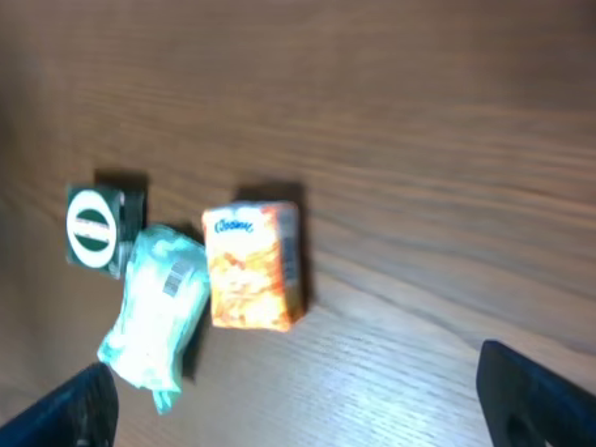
Which way should a virtual pan shift the view, right or left, so that the green Zam-Buk box located at (106, 209) drifts toward the centre?
Answer:
left
Turning the picture 90 degrees anticlockwise into portrait, which half would hold the printed barcode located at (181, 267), the bottom or top?
Answer:
bottom
